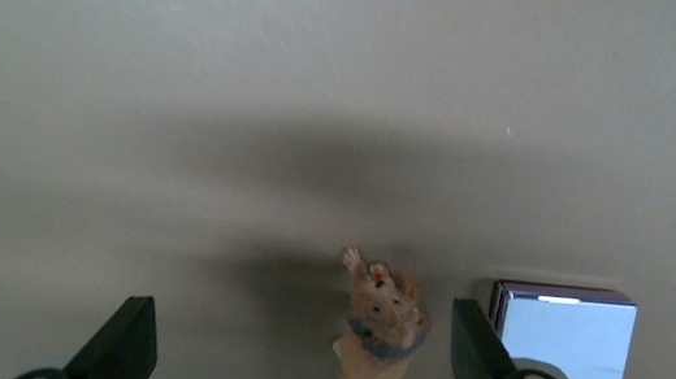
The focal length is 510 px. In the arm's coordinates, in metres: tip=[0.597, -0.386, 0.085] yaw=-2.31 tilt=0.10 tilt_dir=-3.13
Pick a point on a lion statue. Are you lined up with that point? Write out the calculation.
Lion statue: pixel (377, 335)
Spot straight below the gripper: (303, 212)
Gap right in the picture ≈ 0.028 m
Gap up in the picture ≈ -0.030 m
Picture right, in the arm's axes = (cos(yaw), sin(yaw)) = (cos(-2.31), sin(-2.31)) = (-0.674, -0.739)
Picture up, in the arm's axes = (-sin(yaw), cos(yaw)) = (0.739, -0.674)
Move = gap right × picture right + gap up × picture up = 0.028 × (-0.674, -0.739) + (-0.030) × (0.739, -0.674) = (-0.041, 0.000) m
New position = tip + move = (0.597, -0.386) + (-0.041, 0.000) = (0.556, -0.386) m
Length of the move = √((-0.041)² + 0.000²) = 0.041 m
Lined up (within 0.02 m)? 0.041 ≥ 0.02, so no
